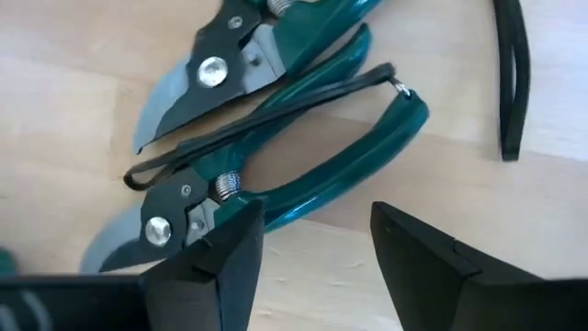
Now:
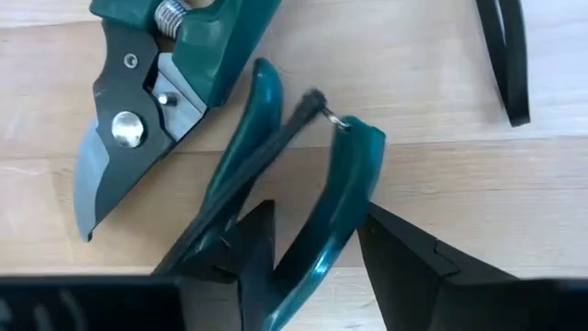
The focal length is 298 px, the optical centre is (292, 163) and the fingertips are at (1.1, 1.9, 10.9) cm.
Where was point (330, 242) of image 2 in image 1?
[329, 188]
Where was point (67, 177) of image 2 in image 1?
[129, 98]
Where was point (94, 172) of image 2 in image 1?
[169, 97]
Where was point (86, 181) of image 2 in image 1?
[159, 103]
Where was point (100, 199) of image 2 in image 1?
[165, 120]
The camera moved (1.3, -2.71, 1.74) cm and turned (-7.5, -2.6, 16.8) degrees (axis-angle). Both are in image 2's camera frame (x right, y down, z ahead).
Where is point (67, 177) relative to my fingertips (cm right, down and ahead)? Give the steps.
Same point in image 1: (129, 98)
Lens distortion: small
Corrected for the turn = (129, 98) rotated by (7.5, 2.6, -16.8) degrees = (125, 107)
Parallax in y = 107 - 177 = -70 px
Pixels from centre = 107 - 163 = -56 px
Depth = (focal length * move down - pixels from centre * move ahead) / parallax = (298 * (-2.71) - (-56) * 1.74) / (-70) = (-807.58 - (-97.44)) / (-70) = -710.14 / (-70) = 10.1 cm
Right of the camera = (x - centre x) * depth / focal length = (67 - 292) * 10.1 / 298 = -7.6 cm
Down from the camera = (y - centre y) * depth / focal length = (177 - 163) * 10.1 / 298 = 0.5 cm
Offset = (right, down, depth) - fingertips = (-7.6, 0.5, 10.1) - (1.1, 1.9, 10.9) = (-8.7, -1.4, -0.8) cm
Between the fingers? no
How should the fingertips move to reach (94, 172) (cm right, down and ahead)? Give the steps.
Same point in image 1: (169, 97)
Lens distortion: small
Corrected for the turn = (169, 97) rotated by (7.5, 2.6, -16.8) degrees = (161, 94)
Parallax in y = 94 - 172 = -78 px
Pixels from centre = 94 - 163 = -69 px
Depth = (focal length * move down - pixels from centre * move ahead) / parallax = (298 * (-2.71) - (-69) * 1.74) / (-78) = (-807.58 - (-120.06)) / (-78) = -687.52 / (-78) = 8.8 cm
Right of the camera = (x - centre x) * depth / focal length = (94 - 292) * 8.8 / 298 = -5.8 cm
Down from the camera = (y - centre y) * depth / focal length = (172 - 163) * 8.8 / 298 = 0.3 cm
Offset = (right, down, depth) - fingertips = (-5.8, 0.3, 8.8) - (1.1, 1.9, 10.9) = (-6.9, -1.6, -2.1) cm
Between the fingers? no
